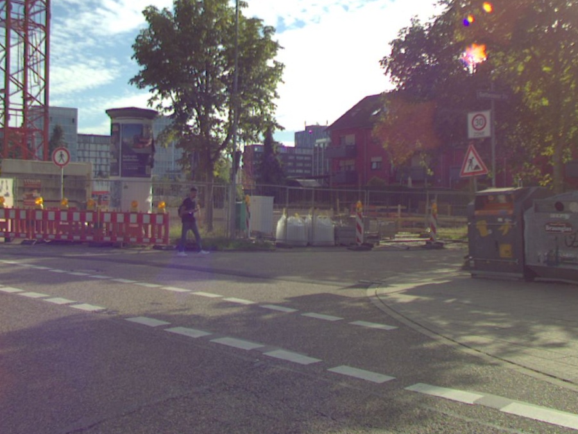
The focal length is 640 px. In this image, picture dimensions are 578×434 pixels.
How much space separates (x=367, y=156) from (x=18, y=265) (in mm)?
58322

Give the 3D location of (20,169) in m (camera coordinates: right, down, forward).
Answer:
(-10.53, -1.78, 24.17)

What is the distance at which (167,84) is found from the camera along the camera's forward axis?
19.3m

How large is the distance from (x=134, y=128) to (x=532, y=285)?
41.7 feet

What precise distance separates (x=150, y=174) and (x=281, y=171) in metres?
40.1

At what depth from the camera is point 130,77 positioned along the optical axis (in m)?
21.5

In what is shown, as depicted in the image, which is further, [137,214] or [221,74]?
[221,74]

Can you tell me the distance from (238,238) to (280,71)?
547 cm

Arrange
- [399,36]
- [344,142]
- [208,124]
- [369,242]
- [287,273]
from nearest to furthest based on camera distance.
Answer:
[287,273]
[208,124]
[369,242]
[399,36]
[344,142]

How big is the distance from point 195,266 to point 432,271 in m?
5.37

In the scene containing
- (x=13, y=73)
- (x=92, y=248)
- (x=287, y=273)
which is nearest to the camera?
(x=287, y=273)

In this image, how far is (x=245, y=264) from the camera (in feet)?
46.3

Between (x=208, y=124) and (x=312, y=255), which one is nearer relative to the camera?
(x=312, y=255)

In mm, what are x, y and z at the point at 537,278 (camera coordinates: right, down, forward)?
(4624, 1111, 12667)

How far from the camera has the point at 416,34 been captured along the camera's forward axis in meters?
28.0

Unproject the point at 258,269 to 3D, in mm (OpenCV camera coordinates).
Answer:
(-643, 1022, 13057)

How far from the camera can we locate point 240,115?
21.5 meters

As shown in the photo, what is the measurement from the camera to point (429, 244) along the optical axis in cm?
2415

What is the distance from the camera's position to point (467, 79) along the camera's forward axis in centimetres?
2553

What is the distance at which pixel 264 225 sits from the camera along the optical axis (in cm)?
2209

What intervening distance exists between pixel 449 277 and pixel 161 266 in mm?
5751

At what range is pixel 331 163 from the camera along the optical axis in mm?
75144

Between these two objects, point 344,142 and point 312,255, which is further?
point 344,142
